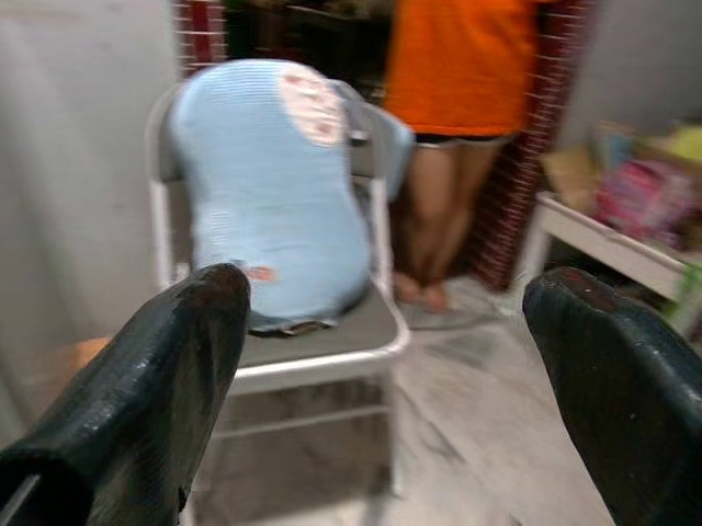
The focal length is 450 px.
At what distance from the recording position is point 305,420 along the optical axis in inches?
35.04

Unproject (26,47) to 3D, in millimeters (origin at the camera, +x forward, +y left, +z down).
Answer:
(768, 568, -366)

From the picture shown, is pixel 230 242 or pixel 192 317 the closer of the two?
pixel 192 317

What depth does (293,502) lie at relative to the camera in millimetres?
897

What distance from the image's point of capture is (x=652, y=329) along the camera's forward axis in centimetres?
6.8

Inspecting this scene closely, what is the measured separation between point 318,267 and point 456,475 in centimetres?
59.8

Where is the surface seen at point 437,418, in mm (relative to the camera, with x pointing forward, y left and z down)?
(1114, -214, 407)

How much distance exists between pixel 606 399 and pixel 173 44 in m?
0.944

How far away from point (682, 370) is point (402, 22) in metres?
1.141

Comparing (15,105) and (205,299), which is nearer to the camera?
(205,299)

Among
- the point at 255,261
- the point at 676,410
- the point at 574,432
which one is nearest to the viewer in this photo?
the point at 676,410

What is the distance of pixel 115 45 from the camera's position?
0.801m

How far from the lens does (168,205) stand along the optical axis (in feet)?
2.678

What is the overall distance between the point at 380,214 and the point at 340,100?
0.237 m

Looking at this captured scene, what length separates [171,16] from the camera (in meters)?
0.811

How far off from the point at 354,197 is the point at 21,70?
2.088 feet

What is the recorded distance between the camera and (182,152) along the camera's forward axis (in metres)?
0.757

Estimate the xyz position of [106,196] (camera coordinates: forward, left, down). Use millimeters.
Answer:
(879, 491, -121)

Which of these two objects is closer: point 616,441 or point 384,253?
point 616,441

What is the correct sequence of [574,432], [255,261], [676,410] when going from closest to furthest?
[676,410]
[574,432]
[255,261]

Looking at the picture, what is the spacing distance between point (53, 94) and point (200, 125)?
0.294 m

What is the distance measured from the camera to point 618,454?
71 millimetres

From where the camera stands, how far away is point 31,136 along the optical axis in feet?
2.632
